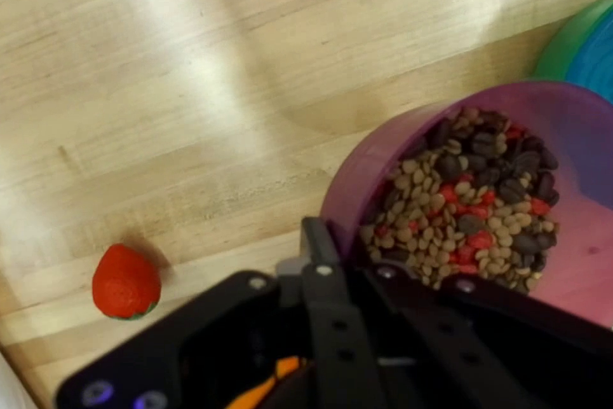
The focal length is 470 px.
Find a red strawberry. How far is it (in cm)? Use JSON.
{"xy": [126, 282], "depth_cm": 29.3}
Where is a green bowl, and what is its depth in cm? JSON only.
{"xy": [562, 54], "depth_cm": 22.6}
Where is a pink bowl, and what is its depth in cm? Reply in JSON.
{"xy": [598, 270], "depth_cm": 17.8}
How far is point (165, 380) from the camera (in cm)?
8.7
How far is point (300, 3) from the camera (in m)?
0.257
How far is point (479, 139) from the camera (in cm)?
17.8
